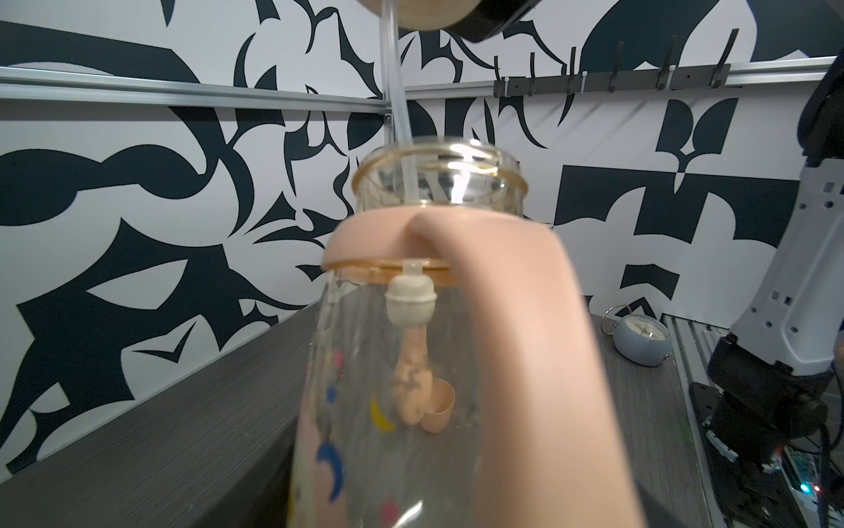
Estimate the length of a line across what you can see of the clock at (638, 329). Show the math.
Actual size ~ 8.6 cm
Edge pixels: (625, 357), (646, 315)
Apparent size = sqrt((646 - 625)**2 + (357 - 315)**2) = 47 px
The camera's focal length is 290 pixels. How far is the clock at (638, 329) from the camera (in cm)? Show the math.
Depth = focal length * actual size / apparent size = 290 * 8.6 / 47 = 53.1 cm
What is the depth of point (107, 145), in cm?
39.1
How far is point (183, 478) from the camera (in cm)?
34.8
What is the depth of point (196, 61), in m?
0.45
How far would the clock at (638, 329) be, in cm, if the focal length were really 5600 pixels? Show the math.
Depth = focal length * actual size / apparent size = 5600 * 8.6 / 47 = 1024.7 cm
